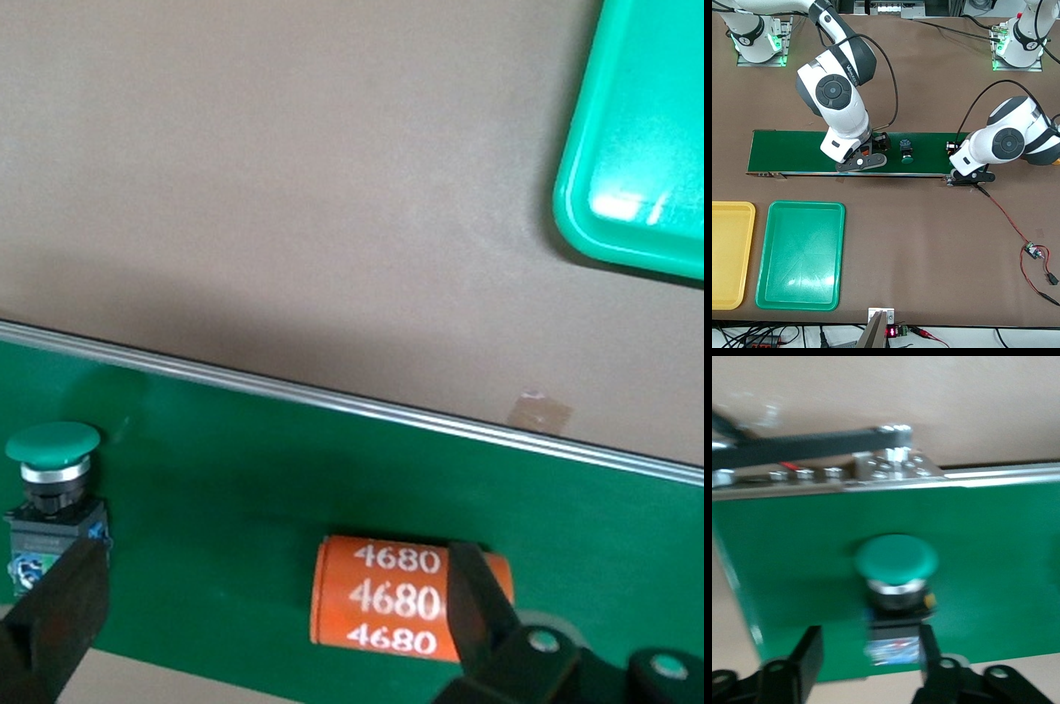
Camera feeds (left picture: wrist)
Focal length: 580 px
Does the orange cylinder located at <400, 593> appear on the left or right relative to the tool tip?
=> right
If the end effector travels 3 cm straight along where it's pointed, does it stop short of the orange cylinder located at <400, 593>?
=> yes
